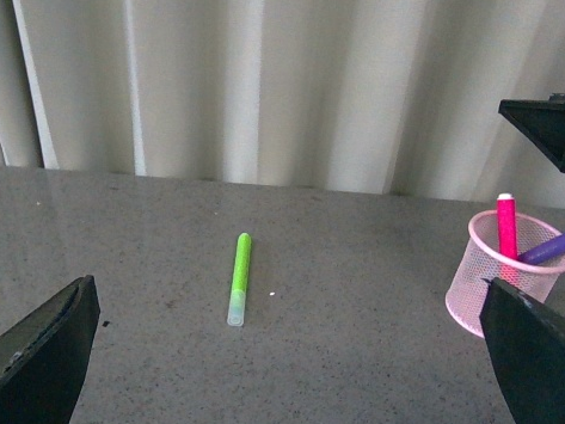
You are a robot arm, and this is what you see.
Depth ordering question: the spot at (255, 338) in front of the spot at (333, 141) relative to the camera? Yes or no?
yes
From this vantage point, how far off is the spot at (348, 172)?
Roughly 68.5 centimeters.
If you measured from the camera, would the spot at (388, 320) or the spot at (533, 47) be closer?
The spot at (388, 320), I think.
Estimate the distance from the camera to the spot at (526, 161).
70.9 centimeters or so.
